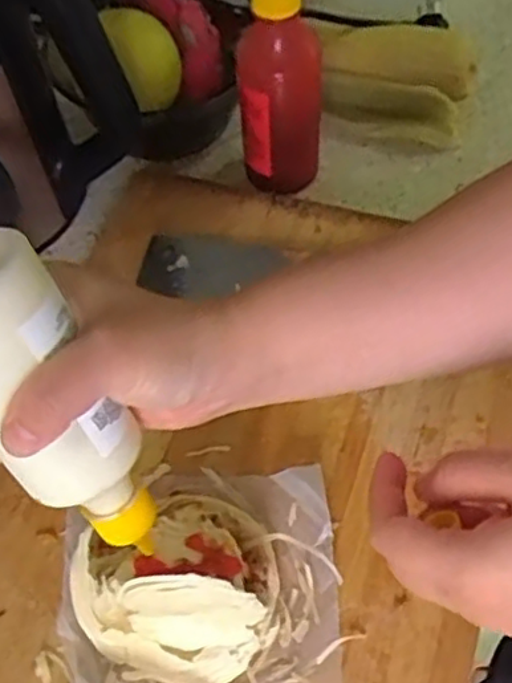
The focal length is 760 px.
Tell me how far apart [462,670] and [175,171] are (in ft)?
1.41

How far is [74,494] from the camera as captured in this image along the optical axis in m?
0.33

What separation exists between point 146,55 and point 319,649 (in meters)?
0.43

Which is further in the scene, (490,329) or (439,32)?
(439,32)

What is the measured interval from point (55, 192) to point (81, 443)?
0.33 m

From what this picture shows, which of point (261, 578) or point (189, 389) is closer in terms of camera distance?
point (189, 389)

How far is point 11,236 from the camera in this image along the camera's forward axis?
30.2 centimetres

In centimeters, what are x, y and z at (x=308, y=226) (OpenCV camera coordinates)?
(3.8, -8.0, 57.8)

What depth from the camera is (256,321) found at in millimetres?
331

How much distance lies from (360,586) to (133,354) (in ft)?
0.69

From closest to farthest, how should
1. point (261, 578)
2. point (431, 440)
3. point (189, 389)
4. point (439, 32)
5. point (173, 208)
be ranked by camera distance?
1. point (189, 389)
2. point (261, 578)
3. point (431, 440)
4. point (173, 208)
5. point (439, 32)

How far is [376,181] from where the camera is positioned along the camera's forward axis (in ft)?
2.04

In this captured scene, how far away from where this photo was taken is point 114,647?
389mm

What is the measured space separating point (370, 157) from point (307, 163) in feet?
0.19

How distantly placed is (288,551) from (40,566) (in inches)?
5.84

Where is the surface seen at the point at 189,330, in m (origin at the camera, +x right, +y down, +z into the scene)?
(-0.028, -0.003, 0.317)

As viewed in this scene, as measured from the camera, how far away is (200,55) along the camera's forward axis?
0.62 metres

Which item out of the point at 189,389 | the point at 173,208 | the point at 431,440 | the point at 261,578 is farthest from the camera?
the point at 173,208

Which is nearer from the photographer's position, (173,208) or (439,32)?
(173,208)

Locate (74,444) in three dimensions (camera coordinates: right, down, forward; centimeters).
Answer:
(-7.6, 4.4, 31.6)

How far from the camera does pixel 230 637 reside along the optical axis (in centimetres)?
38.6

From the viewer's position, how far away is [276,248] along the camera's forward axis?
1.871ft

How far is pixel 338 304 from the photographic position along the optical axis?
0.34 metres
